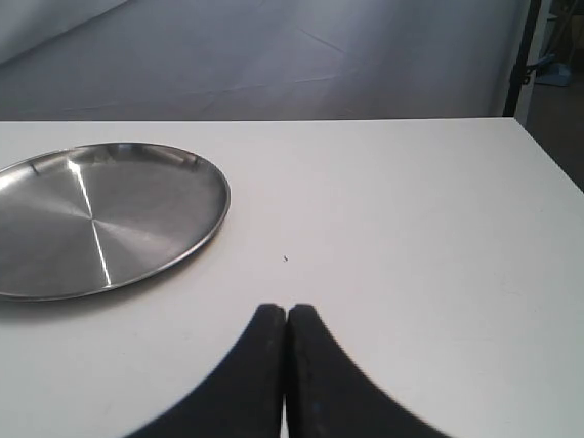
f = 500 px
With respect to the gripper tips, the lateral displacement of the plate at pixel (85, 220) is 174 millimeters to the left.
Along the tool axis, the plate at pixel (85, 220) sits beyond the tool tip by 335 millimeters.
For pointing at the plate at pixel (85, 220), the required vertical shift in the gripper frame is down.
